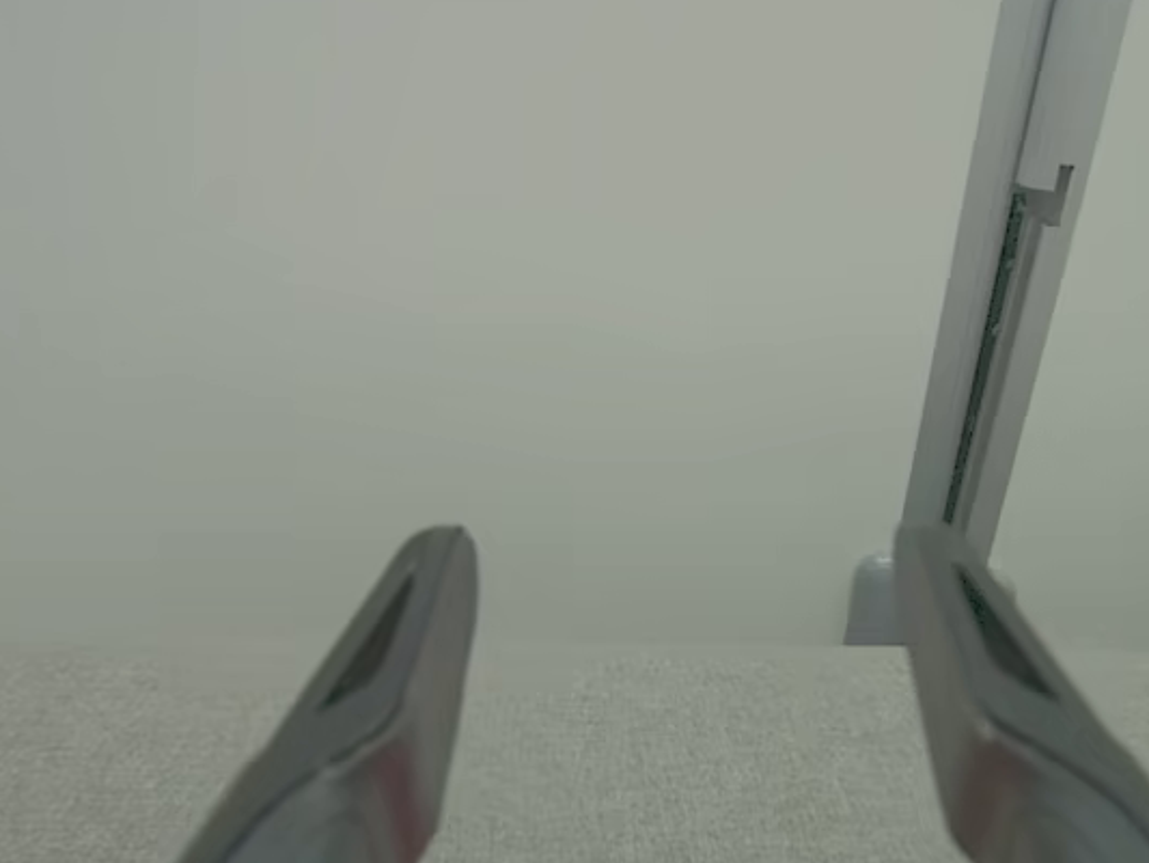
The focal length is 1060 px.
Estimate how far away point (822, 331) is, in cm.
64.6
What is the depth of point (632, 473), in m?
0.68
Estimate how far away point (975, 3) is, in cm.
56.9
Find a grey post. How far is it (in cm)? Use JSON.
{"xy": [992, 344], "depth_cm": 66.3}
